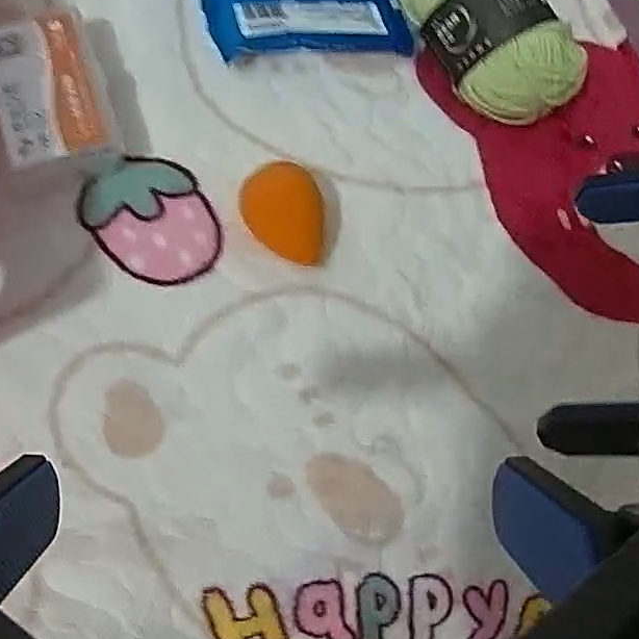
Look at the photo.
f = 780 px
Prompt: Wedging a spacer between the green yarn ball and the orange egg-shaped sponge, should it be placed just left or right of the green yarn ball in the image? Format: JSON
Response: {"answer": "left"}

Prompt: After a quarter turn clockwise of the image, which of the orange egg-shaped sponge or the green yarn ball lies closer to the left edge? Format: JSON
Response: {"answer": "the orange egg-shaped sponge"}

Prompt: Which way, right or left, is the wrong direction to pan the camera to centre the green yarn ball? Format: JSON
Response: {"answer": "left"}

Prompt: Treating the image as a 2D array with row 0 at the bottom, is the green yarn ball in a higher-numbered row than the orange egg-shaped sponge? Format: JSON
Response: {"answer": "yes"}

